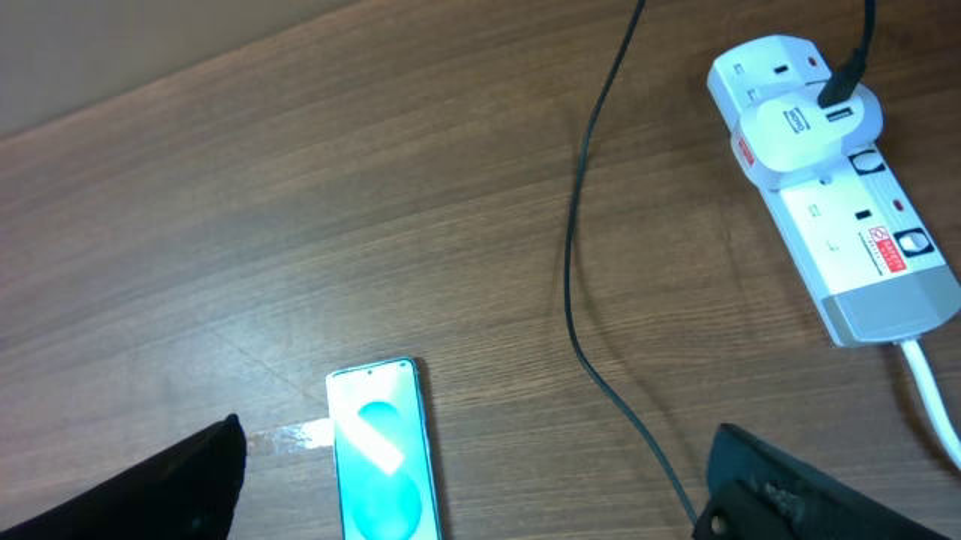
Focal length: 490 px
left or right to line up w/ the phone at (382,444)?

left

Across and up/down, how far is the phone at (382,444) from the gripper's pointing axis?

left: 0.066 m / down: 0.179 m

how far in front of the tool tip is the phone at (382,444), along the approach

approximately 0.182 m

